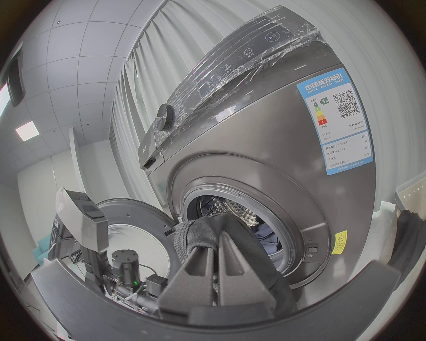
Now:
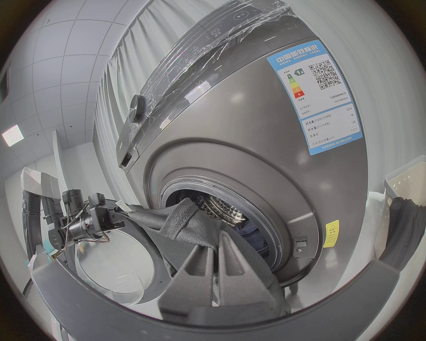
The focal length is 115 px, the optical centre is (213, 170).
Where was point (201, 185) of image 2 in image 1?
[226, 193]
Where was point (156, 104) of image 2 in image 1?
[187, 116]
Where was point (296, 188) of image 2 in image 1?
[312, 201]
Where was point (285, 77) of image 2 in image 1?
[312, 105]
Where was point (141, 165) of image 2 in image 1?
[166, 169]
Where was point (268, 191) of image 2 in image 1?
[287, 202]
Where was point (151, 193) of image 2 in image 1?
[173, 195]
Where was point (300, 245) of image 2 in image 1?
[312, 251]
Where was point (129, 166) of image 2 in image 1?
[152, 168]
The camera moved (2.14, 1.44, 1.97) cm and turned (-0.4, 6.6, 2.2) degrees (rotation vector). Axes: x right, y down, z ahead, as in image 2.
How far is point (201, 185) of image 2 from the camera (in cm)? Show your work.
Same point in image 1: (226, 193)
Lens distortion: small
Without the rotation = (226, 193) rotated by (0.4, -6.6, -2.2) degrees = (214, 192)
Parallax in x = 214 - 201 = 13 px
Pixels from centre = 214 - 213 = 1 px
Depth = (focal length * move right - pixels from centre * move ahead) / parallax = (115 * 2.14 - 1 * 1.97) / 13 = (246.1 - 1.97) / 13 = 244.13 / 13 = 18.8 cm
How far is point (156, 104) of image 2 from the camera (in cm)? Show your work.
Same point in image 1: (187, 116)
Lens distortion: too large to triangulate
Depth by eye ≈ 15.9 cm
